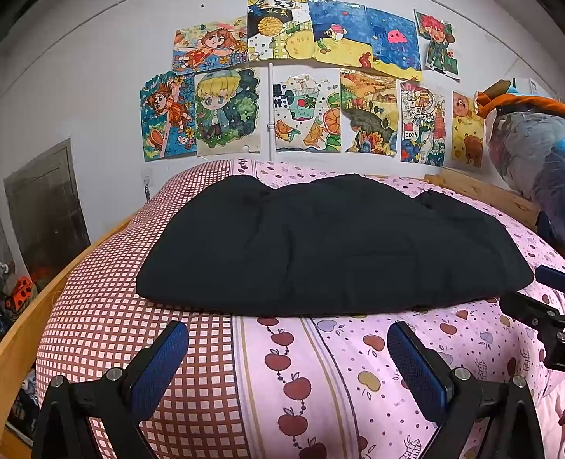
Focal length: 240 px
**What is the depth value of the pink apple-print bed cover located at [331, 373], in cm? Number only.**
15.1

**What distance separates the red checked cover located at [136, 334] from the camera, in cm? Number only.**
17.2

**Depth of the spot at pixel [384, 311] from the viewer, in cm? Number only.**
21.8

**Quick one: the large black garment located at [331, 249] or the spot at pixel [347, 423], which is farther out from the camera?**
large black garment located at [331, 249]

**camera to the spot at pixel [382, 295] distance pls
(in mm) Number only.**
204

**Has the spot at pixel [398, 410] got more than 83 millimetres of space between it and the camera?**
yes

